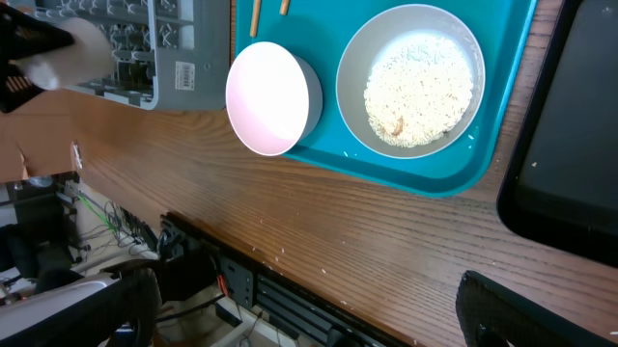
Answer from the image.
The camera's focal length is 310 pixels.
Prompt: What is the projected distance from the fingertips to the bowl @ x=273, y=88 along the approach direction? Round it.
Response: 29 centimetres

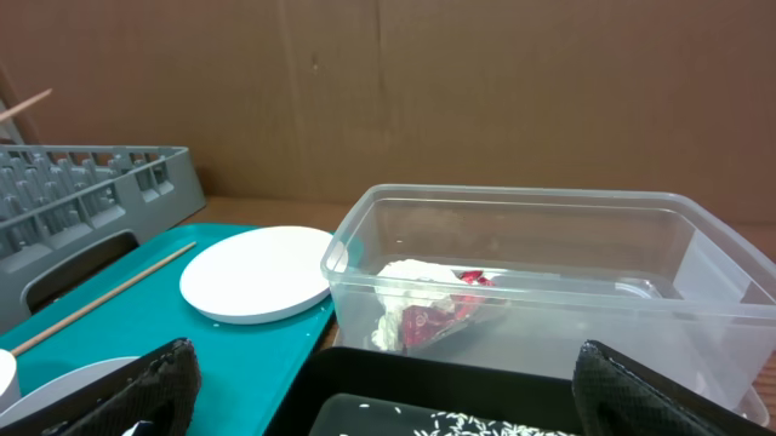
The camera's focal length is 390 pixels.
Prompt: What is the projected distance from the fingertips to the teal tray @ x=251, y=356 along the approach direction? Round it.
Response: 20 centimetres

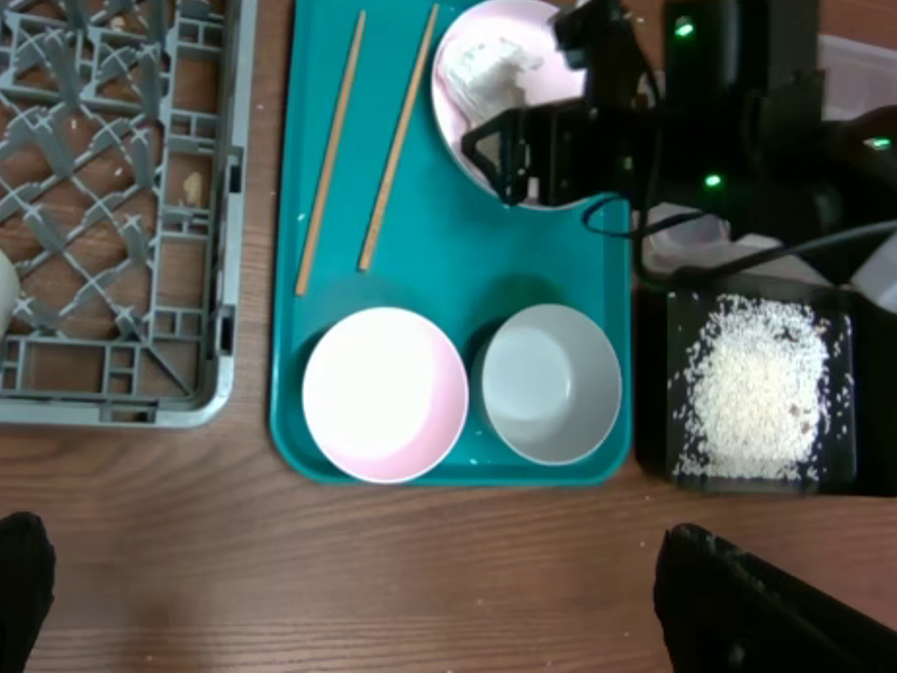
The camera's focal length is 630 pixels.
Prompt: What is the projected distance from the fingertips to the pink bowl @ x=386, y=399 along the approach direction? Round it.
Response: 32 centimetres

